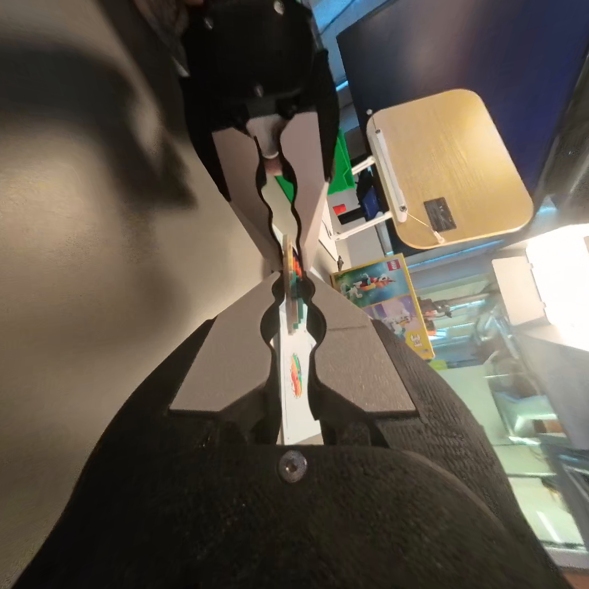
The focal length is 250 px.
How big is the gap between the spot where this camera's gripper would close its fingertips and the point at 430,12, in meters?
1.468

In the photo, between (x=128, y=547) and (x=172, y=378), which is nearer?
(x=128, y=547)

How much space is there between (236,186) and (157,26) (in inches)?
6.44

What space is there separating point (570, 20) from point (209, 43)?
173.1cm

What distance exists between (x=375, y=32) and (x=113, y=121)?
1.380 metres

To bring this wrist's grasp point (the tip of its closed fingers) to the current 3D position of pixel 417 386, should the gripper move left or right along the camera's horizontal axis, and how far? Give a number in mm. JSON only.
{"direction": "right", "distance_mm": 35}

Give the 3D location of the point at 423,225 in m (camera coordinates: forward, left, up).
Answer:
(0.471, -0.246, 0.131)

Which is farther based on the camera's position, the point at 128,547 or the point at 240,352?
the point at 240,352

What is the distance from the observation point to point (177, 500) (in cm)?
4.5

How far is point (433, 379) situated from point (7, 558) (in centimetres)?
13.6

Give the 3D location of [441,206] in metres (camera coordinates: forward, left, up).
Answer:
(0.475, -0.282, 0.169)

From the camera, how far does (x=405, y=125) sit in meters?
0.531

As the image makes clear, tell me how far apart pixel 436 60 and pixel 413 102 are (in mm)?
910

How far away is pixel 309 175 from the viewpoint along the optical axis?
157mm

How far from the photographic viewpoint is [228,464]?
0.165ft

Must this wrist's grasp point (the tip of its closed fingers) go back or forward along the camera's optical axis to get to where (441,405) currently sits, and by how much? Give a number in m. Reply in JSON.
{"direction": "back", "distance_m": 0.088}

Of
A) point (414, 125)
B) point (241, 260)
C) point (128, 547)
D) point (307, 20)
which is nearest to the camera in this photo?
point (128, 547)

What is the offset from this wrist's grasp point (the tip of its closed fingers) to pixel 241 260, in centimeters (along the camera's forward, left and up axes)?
(7.6, 4.8, 1.8)

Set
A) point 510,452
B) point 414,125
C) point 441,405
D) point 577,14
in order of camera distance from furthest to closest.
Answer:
point 510,452 → point 577,14 → point 414,125 → point 441,405

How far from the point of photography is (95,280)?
0.114 metres

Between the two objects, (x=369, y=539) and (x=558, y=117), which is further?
(x=558, y=117)

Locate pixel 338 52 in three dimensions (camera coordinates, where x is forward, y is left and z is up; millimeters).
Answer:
(2169, -386, 2126)

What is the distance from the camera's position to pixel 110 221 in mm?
128

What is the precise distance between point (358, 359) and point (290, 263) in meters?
0.077

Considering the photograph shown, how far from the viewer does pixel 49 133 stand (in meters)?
0.113

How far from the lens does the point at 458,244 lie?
4463mm

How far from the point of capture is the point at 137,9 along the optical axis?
0.191m
